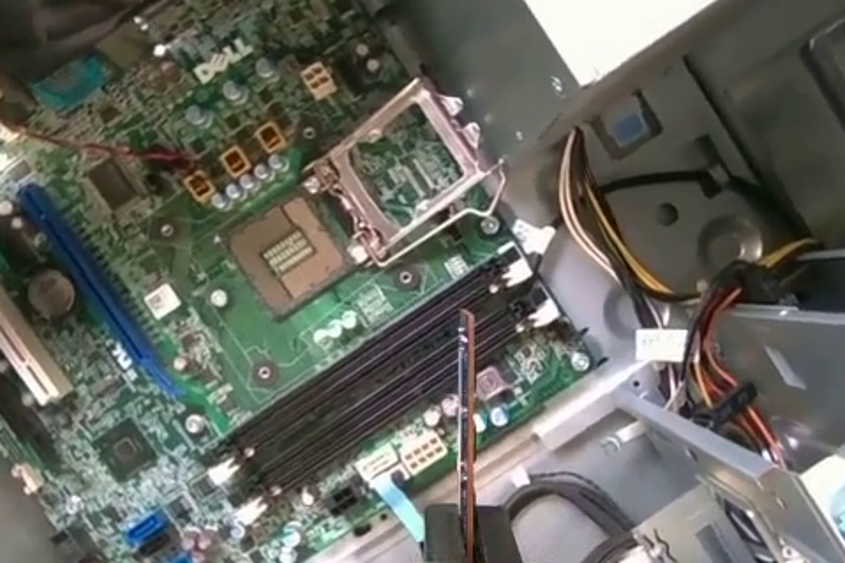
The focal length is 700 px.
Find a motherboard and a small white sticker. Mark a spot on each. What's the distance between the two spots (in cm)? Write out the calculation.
Motherboard: at (198, 343), depth ≈ 30.5 cm
Small white sticker: at (657, 343), depth ≈ 28.3 cm
Difference across the image ≈ 19.3 cm
Depth difference = 30.5 − 28.3 = 2.2 cm
Straight-line distance = √(difference across the image² + depth difference²) = √(19.3² + 2.2²) = 19.4 cm
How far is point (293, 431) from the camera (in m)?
0.302
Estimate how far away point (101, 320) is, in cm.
30.3
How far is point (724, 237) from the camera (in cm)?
31.5
